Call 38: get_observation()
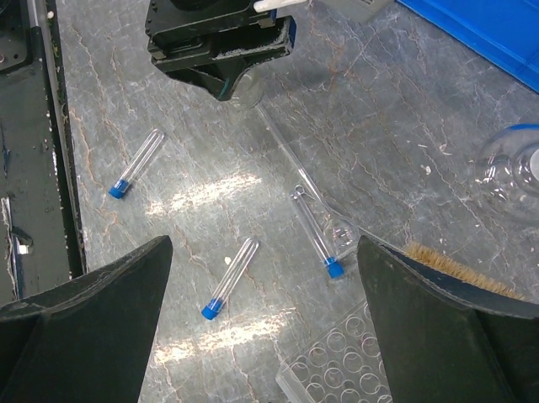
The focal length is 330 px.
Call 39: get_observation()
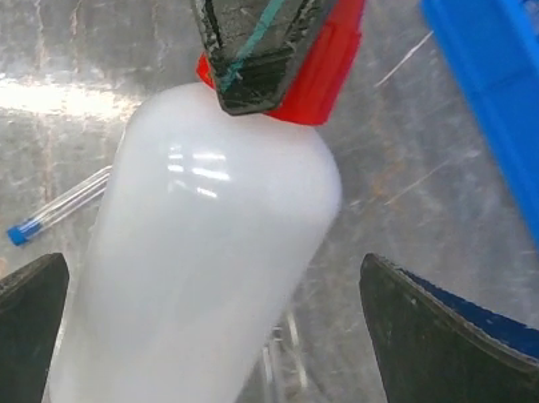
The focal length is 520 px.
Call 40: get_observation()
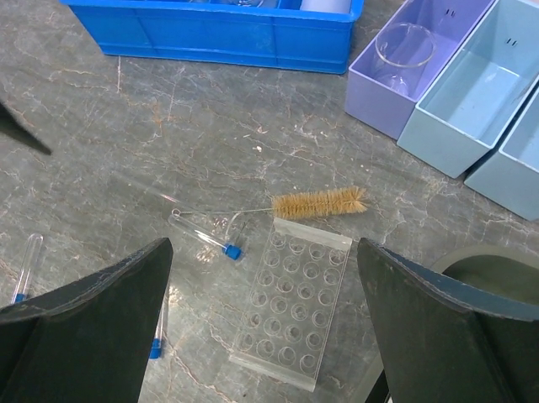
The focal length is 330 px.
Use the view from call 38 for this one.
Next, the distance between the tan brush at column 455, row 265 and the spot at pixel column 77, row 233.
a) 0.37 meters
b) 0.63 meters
a
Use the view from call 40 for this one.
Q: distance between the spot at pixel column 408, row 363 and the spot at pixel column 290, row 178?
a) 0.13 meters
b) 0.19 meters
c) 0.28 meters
c
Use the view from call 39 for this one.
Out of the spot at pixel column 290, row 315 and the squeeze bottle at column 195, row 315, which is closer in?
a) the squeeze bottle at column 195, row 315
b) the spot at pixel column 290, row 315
a
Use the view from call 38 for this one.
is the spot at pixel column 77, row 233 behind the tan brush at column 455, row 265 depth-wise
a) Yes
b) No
a
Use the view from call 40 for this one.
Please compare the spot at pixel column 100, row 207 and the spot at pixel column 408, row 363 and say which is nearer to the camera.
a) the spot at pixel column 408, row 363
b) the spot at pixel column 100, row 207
a
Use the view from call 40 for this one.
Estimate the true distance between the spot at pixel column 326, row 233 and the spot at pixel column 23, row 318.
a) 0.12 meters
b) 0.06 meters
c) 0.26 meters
c
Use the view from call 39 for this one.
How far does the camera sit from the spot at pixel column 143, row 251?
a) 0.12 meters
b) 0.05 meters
a
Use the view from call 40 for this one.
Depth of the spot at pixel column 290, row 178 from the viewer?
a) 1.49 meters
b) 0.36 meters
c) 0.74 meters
b
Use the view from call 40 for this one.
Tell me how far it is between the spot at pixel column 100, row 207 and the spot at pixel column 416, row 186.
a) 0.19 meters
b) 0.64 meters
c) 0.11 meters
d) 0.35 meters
d
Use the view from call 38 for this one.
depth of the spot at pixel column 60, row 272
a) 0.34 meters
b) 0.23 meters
a
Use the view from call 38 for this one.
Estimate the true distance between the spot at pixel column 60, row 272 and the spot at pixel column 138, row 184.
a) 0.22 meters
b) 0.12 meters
b
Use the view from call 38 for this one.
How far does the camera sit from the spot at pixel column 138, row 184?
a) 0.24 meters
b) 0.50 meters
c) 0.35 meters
c
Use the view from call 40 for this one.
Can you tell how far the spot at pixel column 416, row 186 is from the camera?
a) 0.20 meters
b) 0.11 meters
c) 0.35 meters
c
